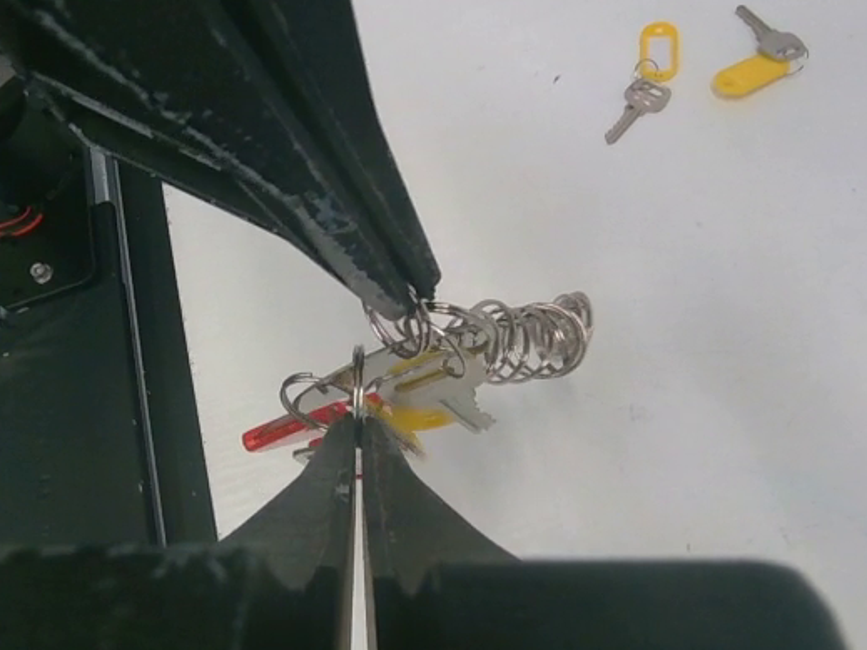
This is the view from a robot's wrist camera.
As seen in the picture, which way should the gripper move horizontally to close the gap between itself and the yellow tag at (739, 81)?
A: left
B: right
B
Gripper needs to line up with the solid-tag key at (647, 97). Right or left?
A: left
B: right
B
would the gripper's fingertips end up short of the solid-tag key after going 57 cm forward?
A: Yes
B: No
B
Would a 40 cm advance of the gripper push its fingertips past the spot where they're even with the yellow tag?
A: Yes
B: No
A
